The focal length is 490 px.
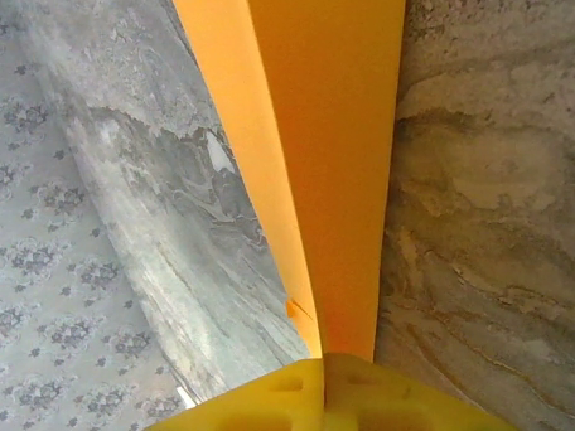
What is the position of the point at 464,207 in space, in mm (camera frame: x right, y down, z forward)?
(35, -2, 96)

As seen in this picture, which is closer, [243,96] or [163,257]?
[243,96]

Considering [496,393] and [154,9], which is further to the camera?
[154,9]

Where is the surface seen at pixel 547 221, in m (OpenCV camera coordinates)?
(0.044, 0.001, 0.080)

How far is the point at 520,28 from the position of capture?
7.0 cm

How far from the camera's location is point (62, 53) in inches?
15.88

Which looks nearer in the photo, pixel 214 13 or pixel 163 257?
pixel 214 13

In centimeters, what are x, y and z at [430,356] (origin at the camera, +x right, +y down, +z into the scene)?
(3.8, 3.7, 13.0)

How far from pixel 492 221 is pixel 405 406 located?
40 millimetres

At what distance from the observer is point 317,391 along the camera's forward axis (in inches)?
3.01

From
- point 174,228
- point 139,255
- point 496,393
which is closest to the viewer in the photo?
point 496,393

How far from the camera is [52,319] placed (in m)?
0.69

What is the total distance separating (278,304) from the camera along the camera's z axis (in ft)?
0.71

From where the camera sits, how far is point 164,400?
0.77 meters

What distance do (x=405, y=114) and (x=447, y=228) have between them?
0.03 meters

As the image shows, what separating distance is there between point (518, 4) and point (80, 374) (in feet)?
2.50

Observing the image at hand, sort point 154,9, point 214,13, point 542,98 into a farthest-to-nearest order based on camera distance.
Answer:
point 154,9, point 214,13, point 542,98

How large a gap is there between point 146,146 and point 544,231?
253 millimetres

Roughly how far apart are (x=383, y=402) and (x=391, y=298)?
6.4 cm

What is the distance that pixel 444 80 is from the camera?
86mm

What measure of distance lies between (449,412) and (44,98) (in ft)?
2.30

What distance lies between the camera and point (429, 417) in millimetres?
69

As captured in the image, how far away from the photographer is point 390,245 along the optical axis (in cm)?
12.4
